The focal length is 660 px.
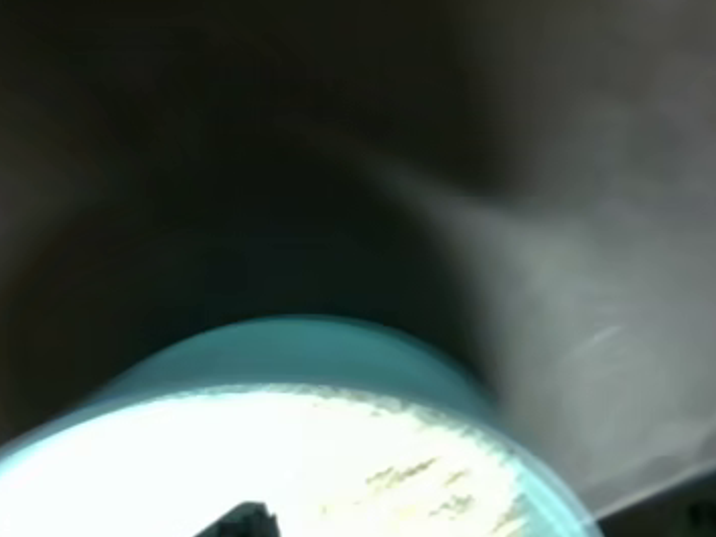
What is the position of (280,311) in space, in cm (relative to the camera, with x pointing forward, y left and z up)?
(13.6, 1.5, -0.9)

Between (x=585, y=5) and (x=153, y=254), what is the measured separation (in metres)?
0.090

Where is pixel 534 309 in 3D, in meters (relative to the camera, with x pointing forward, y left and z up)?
(0.131, -0.036, -0.008)

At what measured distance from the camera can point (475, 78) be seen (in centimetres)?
11.6

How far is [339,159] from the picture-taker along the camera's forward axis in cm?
12.3

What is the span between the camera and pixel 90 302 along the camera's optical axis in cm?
13.4

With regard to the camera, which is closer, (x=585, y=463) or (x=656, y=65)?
(x=656, y=65)

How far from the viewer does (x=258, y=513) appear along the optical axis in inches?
3.61

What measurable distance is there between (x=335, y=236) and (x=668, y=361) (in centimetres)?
7.6

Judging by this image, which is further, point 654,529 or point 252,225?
point 654,529

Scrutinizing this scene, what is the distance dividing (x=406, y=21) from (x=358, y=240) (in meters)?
0.040

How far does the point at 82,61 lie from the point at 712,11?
10.8cm

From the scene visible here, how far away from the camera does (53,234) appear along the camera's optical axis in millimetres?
130

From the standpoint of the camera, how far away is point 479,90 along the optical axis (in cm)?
11.7

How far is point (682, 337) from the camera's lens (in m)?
0.132

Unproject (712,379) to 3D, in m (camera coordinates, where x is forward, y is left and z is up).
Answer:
(0.136, -0.079, -0.025)

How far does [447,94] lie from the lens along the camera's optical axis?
0.118 m

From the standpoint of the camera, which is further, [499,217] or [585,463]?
[585,463]

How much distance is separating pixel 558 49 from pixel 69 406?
0.389 ft

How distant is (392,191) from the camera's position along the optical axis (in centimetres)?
12.5
